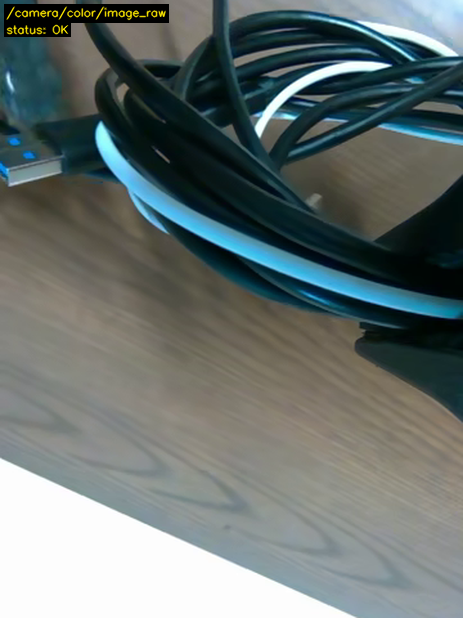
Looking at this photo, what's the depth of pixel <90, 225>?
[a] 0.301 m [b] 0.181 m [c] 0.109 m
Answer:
a
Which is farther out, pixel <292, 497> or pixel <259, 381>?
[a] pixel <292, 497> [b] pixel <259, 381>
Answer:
a
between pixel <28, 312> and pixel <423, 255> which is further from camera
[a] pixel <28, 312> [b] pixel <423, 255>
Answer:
a
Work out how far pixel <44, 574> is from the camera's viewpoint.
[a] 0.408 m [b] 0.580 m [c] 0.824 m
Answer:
a
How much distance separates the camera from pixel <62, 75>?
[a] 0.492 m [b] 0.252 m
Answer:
b
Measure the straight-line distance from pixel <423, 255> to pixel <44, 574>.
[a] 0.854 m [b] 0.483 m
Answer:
b
